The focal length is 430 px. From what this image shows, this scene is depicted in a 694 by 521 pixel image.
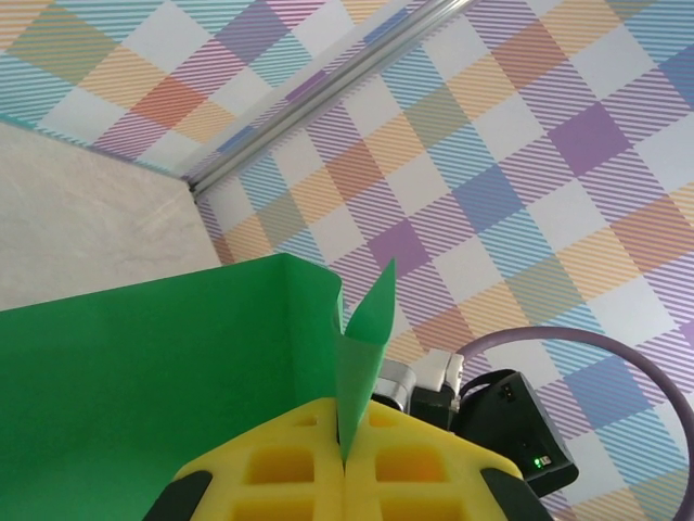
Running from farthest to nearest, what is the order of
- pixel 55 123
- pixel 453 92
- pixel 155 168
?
pixel 155 168 → pixel 453 92 → pixel 55 123

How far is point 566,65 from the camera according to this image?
695 millimetres

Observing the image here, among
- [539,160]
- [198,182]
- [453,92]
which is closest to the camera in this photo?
[539,160]

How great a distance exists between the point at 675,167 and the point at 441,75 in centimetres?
39.8

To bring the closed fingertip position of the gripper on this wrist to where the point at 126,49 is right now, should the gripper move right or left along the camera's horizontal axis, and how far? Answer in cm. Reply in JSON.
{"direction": "left", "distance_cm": 28.3}

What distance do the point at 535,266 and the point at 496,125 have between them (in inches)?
9.86

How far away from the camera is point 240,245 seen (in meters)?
0.891

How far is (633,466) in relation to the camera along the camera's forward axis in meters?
0.640

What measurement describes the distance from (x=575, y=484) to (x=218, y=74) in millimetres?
857

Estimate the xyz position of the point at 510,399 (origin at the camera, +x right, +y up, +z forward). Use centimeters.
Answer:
(9.8, -8.0, 24.6)

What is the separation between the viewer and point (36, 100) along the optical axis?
0.556 metres

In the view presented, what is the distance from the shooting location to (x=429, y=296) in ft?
2.477

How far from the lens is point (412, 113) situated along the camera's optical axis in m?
0.782

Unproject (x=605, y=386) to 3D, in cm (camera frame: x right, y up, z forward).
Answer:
(41.0, -19.3, 65.3)

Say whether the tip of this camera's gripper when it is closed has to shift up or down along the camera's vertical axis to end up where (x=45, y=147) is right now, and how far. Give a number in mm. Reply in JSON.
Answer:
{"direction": "up", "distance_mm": 192}

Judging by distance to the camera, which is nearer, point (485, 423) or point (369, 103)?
point (485, 423)

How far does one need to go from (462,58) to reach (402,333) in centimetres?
50.4

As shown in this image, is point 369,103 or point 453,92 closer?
point 453,92

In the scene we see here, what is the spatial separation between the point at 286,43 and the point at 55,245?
0.456 meters

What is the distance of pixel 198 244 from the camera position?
0.776m

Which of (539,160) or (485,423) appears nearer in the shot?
(485,423)

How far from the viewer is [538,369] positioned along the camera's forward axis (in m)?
0.681

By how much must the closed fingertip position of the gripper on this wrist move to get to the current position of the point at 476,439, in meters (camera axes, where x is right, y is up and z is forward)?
(0.078, -0.067, 0.152)

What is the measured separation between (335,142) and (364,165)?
3.07 inches

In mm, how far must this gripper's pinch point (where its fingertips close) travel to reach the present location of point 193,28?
634

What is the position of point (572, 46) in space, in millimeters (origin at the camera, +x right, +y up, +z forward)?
(381, 355, 693)

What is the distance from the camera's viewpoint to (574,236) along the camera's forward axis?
0.682 meters
